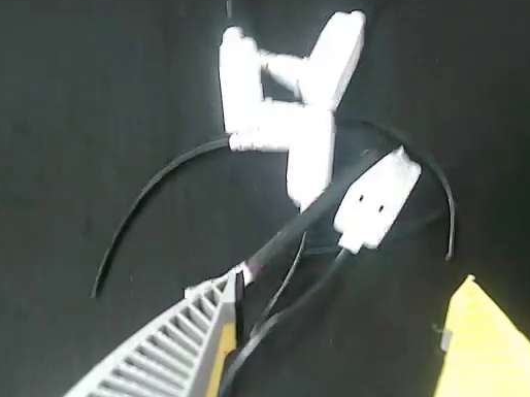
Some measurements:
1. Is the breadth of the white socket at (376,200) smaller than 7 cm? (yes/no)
Yes.
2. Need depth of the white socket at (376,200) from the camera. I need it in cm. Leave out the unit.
25.2
